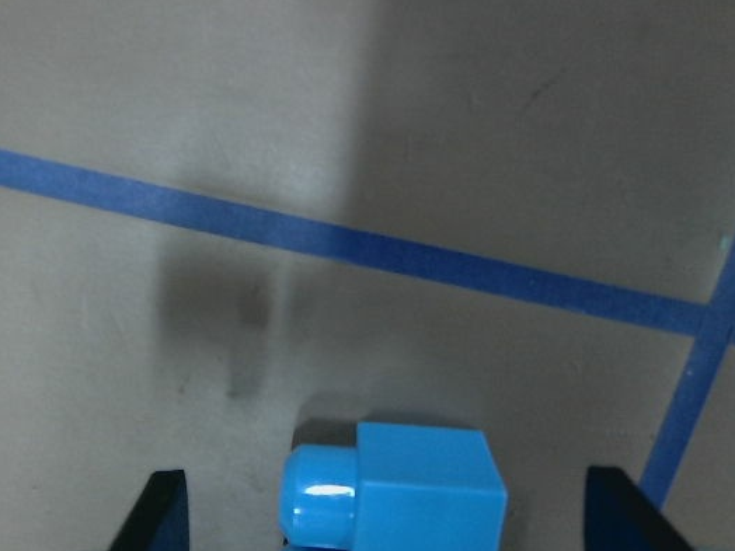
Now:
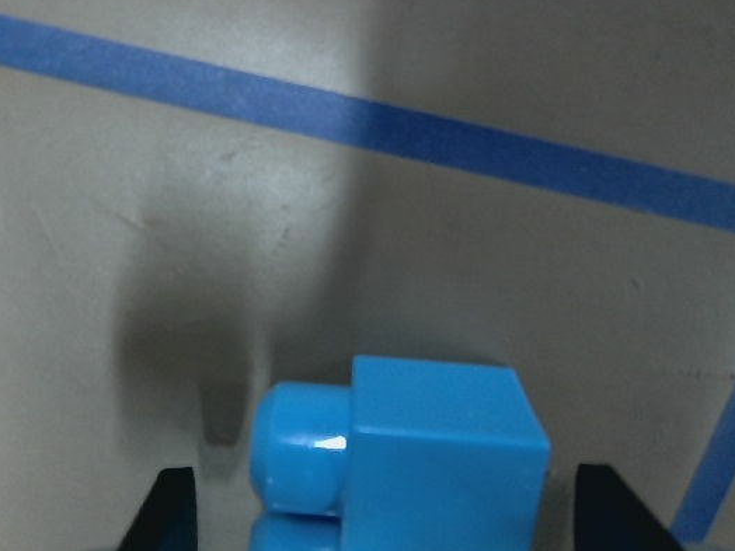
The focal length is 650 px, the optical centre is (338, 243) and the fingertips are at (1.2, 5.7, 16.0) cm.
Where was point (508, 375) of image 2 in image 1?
[478, 437]
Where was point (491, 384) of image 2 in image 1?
[465, 445]
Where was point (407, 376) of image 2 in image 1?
[398, 440]
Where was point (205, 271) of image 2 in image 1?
[242, 357]
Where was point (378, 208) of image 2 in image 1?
[377, 310]
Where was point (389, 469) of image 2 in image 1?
[385, 512]
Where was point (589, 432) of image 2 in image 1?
[542, 483]
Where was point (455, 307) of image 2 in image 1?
[436, 385]
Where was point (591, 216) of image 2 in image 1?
[539, 316]
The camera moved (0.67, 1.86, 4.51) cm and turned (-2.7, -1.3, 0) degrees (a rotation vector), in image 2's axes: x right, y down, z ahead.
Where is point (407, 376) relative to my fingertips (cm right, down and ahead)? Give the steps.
In image 1: (398, 440)
Lens distortion: small
With the camera's turn undone = (398, 440) rotated by (2.7, 1.3, 0) degrees = (412, 407)
Parallax in y = 407 - 376 = 31 px
Pixels from centre = 407 - 243 = 164 px
Depth = (focal length * move down - pixels from centre * move ahead) / parallax = (650 * 1.86 - 164 * 4.51) / 31 = (1209 - 739.64) / 31 = 469.36 / 31 = 15.1 cm
Right of the camera = (x - centre x) * depth / focal length = (407 - 338) * 15.1 / 650 = 1.6 cm
Down from the camera = (y - centre y) * depth / focal length = (376 - 243) * 15.1 / 650 = 3.1 cm
From the fingertips = (right, down, depth) - fingertips = (1.6, 3.1, 15.1) - (1.2, 5.7, 16.0) = (0.4, -2.6, -0.9) cm
Between the fingers? no
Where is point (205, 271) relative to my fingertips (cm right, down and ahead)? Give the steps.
In image 1: (242, 357)
Lens distortion: small
With the camera's turn undone = (242, 357) rotated by (2.7, 1.3, 0) degrees = (258, 325)
Parallax in y = 325 - 271 = 54 px
Pixels from centre = 325 - 243 = 82 px
Depth = (focal length * move down - pixels from centre * move ahead) / parallax = (650 * 1.86 - 82 * 4.51) / 54 = (1209 - 369.82) / 54 = 839.18 / 54 = 15.5 cm
Right of the camera = (x - centre x) * depth / focal length = (205 - 338) * 15.5 / 650 = -3.2 cm
Down from the camera = (y - centre y) * depth / focal length = (271 - 243) * 15.5 / 650 = 0.7 cm
From the fingertips = (right, down, depth) - fingertips = (-3.2, 0.7, 15.5) - (1.2, 5.7, 16.0) = (-4.4, -5.0, -0.5) cm
Between the fingers? no
